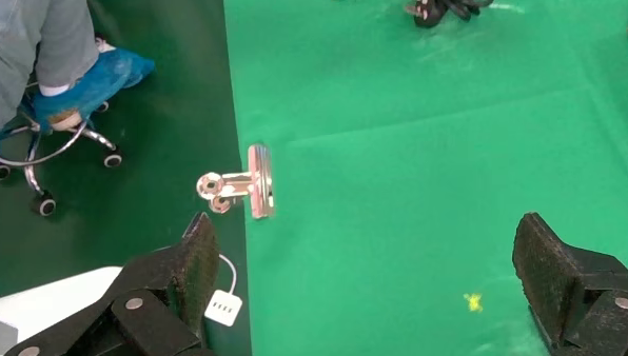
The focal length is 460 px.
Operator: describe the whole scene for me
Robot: Two dark gripper fingers are open over a bright green covering with a shiny metal clip at its left edge. To the left is a darker green floor with a white object, a small white block on a cable, and a person's foot in a blue cover by a wheeled base. A dark object is cut off at the top, and there's a small yellow mark on the green.
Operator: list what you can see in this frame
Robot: I can see dark gripper fingers, a green covering, a metal clip, a white block with a cable, a white object at lower left, a wheeled chair base, a person's leg with a blue shoe cover, a dark object at the top and a yellow mark.
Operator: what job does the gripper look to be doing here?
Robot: The open gripper is hovering over a green surface, but the exact task isn't clear from this frame.
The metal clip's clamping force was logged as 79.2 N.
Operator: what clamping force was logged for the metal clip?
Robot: The metal clip's clamping force was logged as 79.2 N.
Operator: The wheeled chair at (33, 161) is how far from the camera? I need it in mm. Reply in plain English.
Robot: About 1448 mm from the camera.
